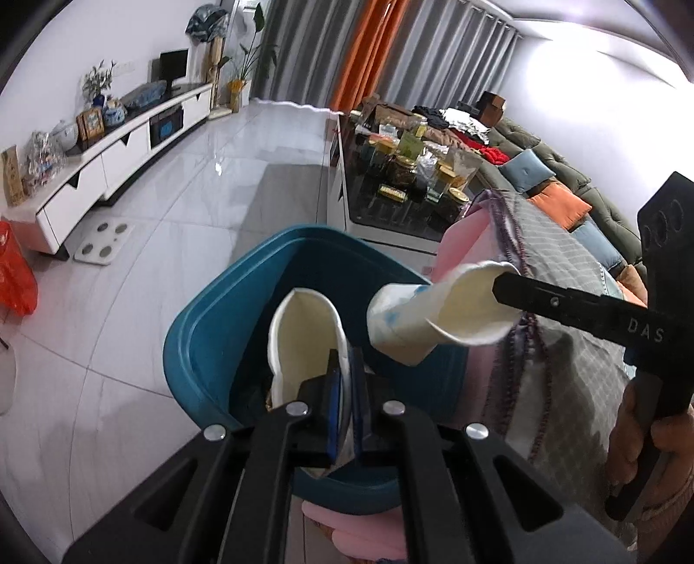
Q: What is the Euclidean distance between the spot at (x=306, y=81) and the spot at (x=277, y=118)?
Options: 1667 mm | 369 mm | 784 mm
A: 784 mm
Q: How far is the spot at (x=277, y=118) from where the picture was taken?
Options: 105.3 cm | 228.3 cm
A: 228.3 cm
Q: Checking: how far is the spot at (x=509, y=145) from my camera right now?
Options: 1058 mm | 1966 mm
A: 1966 mm
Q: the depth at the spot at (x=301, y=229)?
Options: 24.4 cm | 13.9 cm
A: 24.4 cm
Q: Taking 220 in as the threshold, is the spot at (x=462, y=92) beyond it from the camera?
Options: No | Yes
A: No
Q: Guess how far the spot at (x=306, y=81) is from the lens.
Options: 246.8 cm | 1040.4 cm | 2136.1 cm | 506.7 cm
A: 246.8 cm
